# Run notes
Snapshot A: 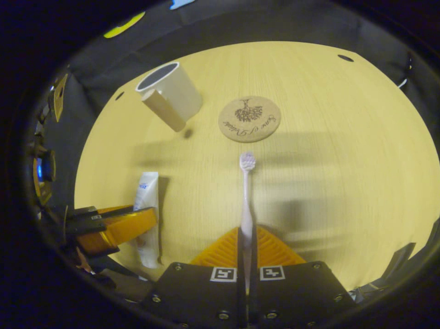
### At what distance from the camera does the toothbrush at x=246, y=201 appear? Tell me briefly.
Estimated at 133mm.

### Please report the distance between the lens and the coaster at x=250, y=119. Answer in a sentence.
It's 164mm away.

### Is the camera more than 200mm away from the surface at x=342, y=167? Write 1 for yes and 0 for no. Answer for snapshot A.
0

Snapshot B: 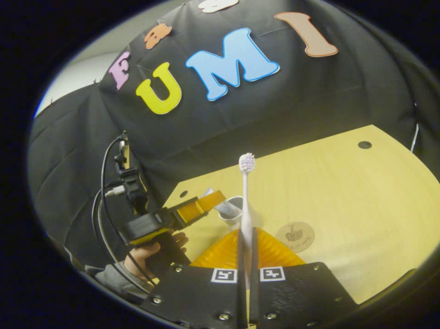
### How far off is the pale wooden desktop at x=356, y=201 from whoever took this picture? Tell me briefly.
Looks like 197mm.

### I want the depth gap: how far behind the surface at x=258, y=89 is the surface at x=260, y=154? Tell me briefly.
By about 172mm.

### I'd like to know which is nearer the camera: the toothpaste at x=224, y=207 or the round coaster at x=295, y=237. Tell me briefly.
The round coaster, I think.

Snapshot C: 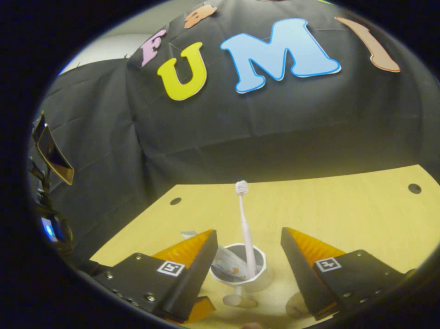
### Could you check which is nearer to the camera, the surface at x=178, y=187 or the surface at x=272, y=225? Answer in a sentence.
The surface at x=272, y=225 is nearer.

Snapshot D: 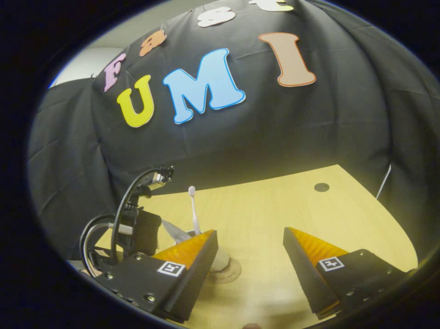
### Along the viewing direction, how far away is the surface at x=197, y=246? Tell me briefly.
Maybe 108mm.

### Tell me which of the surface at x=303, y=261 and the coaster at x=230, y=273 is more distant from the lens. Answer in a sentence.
The coaster at x=230, y=273, it's more distant.

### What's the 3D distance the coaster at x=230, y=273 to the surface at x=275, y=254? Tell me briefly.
Roughly 98mm in a straight line.

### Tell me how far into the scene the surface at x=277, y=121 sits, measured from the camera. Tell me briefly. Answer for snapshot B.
Approximately 533mm.

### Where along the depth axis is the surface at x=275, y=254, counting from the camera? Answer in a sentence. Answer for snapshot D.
It's about 223mm away.

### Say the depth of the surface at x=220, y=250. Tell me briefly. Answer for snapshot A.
Somewhere near 95mm.

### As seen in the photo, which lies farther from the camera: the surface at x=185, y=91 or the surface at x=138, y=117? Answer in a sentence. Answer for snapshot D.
I think the surface at x=138, y=117.

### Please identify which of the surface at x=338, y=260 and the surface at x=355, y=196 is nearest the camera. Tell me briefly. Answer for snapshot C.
Going with the surface at x=338, y=260.

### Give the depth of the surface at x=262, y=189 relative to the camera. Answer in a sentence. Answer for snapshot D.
It's about 493mm away.

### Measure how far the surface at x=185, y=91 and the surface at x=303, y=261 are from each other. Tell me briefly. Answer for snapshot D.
Close to 678mm.

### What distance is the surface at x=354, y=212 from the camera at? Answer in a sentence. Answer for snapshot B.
It's roughly 180mm from the lens.

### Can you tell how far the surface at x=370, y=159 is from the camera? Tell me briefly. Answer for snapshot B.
Estimated at 249mm.

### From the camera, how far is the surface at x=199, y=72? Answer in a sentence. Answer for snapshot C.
It's about 489mm away.

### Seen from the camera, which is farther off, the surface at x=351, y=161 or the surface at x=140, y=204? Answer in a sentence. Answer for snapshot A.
The more distant is the surface at x=140, y=204.

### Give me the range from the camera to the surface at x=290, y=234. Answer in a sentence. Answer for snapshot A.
It's roughly 111mm from the lens.

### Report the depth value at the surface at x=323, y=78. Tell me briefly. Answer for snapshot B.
Approximately 342mm.

